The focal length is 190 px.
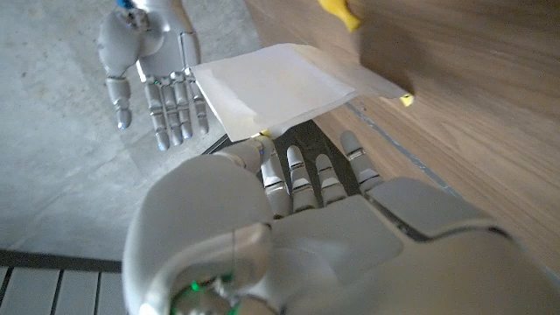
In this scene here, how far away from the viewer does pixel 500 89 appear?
166mm

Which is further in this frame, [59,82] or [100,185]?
[100,185]

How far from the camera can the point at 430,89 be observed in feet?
0.742

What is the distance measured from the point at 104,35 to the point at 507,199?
0.488 metres

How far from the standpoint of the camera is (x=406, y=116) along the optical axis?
0.286 metres

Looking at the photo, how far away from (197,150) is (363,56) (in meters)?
0.944

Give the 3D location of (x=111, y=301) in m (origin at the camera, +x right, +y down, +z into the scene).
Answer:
(-0.989, 0.768, 1.173)

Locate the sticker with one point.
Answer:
(276, 87)

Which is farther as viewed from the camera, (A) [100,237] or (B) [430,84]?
(A) [100,237]

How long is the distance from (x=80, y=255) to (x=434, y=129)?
1730 mm

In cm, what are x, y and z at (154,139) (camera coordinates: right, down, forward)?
(-57.0, -9.9, 91.4)

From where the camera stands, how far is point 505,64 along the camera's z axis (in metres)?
0.154

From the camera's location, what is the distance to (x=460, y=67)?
0.606ft

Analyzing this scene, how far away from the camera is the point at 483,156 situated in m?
0.212

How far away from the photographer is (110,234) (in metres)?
1.158

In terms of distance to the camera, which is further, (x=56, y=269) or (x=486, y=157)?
(x=56, y=269)

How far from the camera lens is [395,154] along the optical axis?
36.7cm

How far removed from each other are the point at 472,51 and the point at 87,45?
3.086 ft
